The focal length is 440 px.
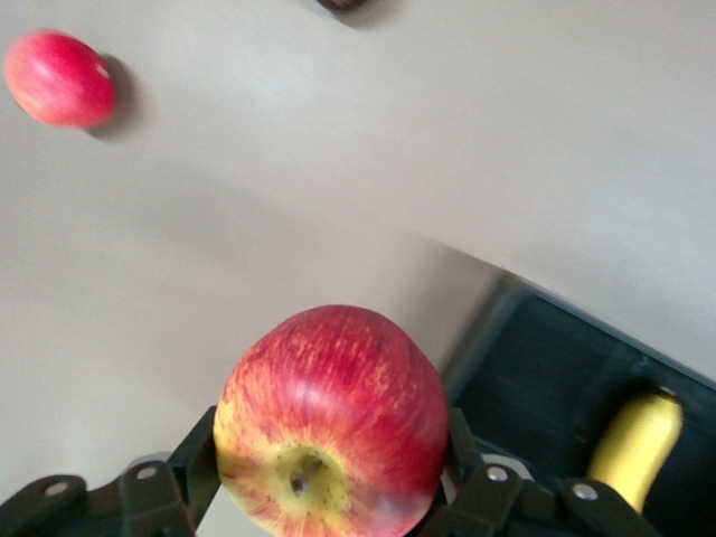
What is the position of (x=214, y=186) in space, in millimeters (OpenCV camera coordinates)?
(-144, -85, 422)

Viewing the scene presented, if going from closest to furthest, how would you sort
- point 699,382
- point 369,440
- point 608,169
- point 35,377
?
point 369,440 → point 608,169 → point 699,382 → point 35,377

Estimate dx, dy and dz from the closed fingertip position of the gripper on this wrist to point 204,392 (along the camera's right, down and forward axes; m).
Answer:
(-0.164, 0.069, 0.313)

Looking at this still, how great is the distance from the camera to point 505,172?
1.231 ft

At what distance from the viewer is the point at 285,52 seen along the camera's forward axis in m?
0.383

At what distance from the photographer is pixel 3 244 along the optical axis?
479 mm

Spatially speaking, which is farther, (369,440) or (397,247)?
(397,247)

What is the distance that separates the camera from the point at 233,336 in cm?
45.5

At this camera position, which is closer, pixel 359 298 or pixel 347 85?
pixel 347 85

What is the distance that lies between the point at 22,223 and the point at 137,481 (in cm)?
49.1

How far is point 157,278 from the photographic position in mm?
455

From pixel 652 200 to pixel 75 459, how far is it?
68.8 cm

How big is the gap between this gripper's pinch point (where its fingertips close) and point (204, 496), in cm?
5.1

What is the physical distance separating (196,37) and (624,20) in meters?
0.362

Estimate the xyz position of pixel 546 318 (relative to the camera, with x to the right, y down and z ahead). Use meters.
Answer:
(0.169, 0.041, 0.395)

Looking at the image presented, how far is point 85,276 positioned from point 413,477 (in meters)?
0.476

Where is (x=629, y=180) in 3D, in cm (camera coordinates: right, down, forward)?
(22.4, -7.8, 36.0)

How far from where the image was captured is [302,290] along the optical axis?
0.431 m

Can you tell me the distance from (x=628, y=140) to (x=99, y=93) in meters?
0.456

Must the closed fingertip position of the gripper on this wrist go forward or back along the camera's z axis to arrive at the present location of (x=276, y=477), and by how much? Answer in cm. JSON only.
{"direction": "back", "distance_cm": 4.2}

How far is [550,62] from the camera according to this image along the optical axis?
35.1cm

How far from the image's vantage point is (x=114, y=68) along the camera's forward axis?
0.412 m

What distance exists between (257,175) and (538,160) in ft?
0.832

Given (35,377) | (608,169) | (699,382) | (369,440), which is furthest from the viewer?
(35,377)

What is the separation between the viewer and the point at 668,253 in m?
0.367

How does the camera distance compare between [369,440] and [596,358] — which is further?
[596,358]

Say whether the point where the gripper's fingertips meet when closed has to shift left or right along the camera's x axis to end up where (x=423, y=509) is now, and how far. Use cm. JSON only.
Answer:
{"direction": "right", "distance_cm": 2.8}
